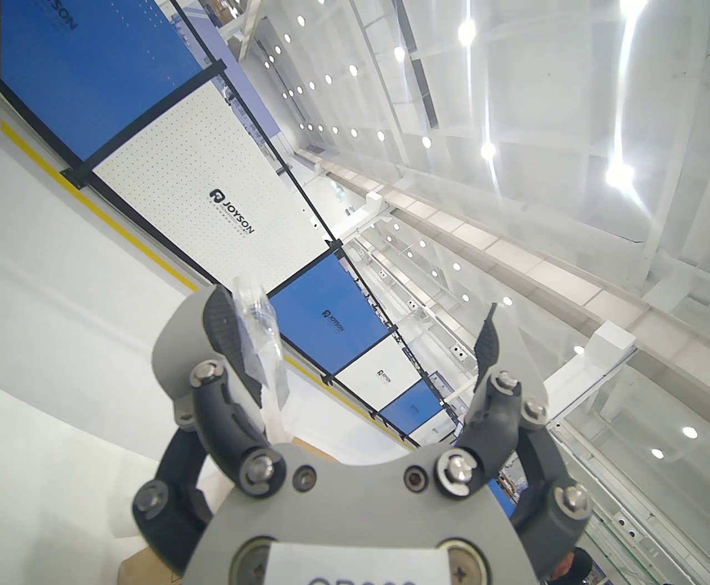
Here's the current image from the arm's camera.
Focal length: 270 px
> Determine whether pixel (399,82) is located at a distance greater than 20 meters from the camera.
No.
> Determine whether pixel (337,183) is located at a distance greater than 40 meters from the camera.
No.
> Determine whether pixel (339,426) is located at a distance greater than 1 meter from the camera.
Yes.
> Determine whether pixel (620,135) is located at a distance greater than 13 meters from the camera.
No.
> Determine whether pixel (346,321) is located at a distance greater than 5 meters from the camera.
No.
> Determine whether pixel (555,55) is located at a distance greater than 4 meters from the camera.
Yes.
